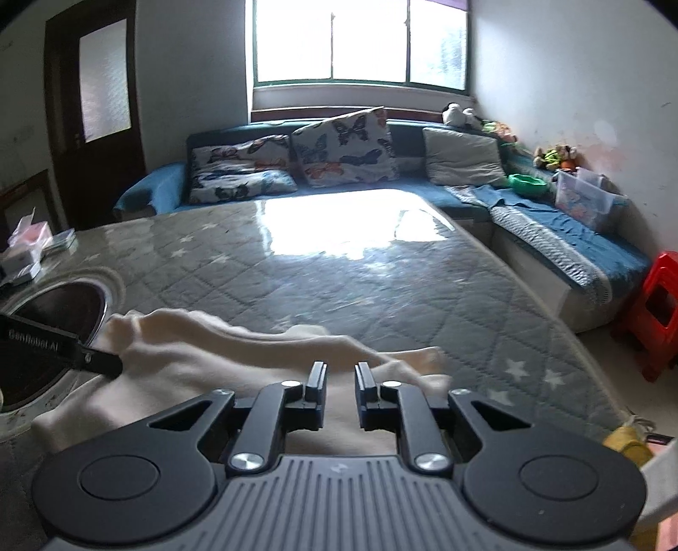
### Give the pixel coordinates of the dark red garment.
Not visible

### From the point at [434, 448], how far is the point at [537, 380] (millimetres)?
Approx. 211 mm

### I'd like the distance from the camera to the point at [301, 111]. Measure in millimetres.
Approx. 2074 mm

